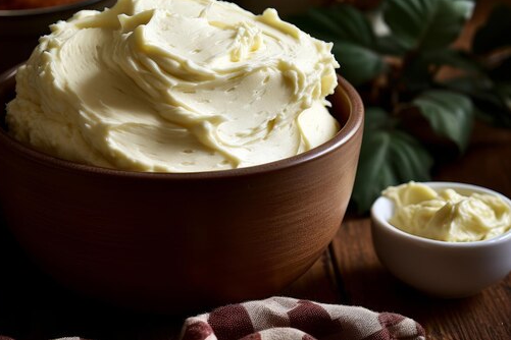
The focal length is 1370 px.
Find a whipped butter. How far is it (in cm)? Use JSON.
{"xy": [174, 88], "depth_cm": 56.4}
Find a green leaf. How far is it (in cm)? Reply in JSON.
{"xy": [387, 160], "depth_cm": 69.8}
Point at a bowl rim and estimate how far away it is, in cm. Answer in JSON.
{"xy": [171, 176], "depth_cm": 53.4}
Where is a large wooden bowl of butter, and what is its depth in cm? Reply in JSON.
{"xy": [160, 125], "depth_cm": 55.9}
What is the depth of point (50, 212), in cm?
55.9
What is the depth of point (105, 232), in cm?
55.0
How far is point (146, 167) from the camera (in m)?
0.544
